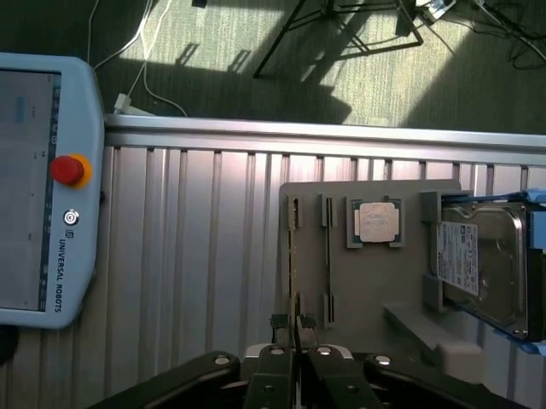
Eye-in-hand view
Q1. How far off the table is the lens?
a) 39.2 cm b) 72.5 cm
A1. a)

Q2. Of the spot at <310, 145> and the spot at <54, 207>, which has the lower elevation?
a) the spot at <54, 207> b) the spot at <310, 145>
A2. b)

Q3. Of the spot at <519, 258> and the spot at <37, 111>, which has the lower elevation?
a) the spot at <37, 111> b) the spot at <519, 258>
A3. a)

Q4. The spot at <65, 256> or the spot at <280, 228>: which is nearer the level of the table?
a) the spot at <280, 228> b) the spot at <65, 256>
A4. a)

